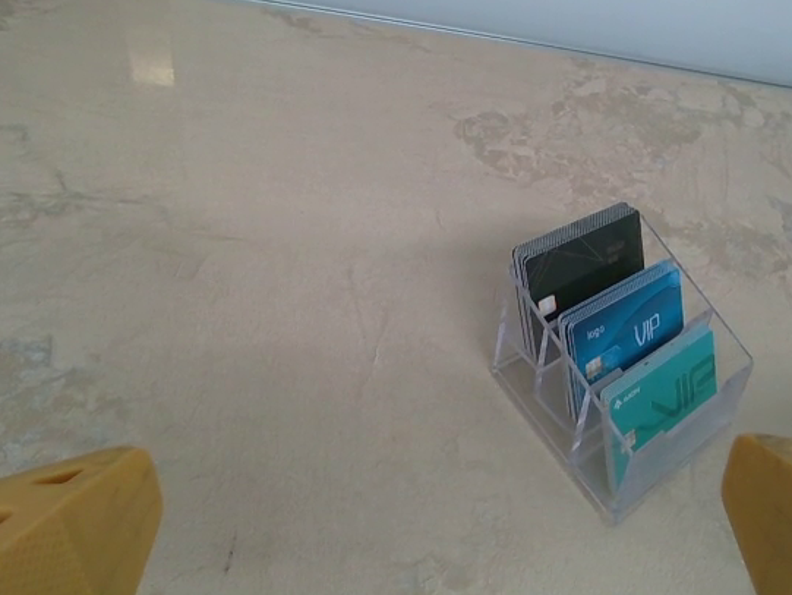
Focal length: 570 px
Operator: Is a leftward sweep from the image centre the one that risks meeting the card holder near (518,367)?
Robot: no
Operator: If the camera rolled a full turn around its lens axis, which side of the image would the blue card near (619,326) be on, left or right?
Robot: right
